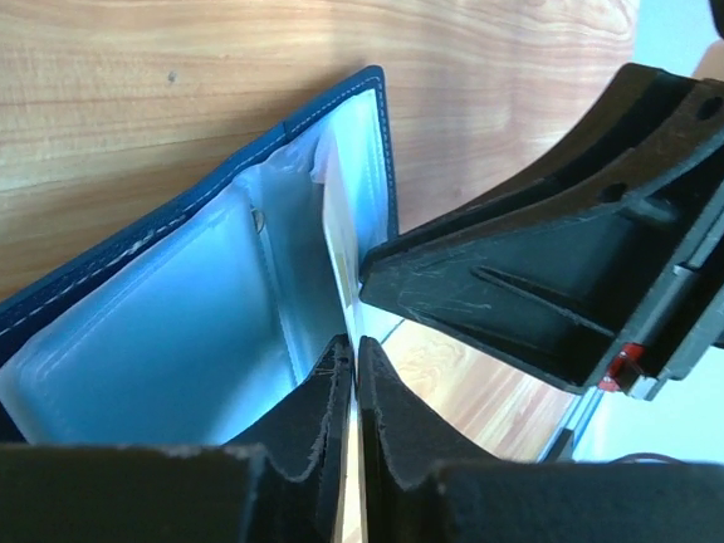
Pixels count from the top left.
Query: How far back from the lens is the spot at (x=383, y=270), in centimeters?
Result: 17.2 centimeters
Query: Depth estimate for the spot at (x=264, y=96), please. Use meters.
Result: 0.152 meters
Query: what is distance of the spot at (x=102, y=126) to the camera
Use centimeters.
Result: 11.5 centimeters
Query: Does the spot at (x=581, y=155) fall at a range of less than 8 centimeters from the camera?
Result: No
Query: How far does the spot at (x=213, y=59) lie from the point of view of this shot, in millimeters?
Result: 136 millimeters
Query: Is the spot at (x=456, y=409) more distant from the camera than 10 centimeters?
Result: Yes
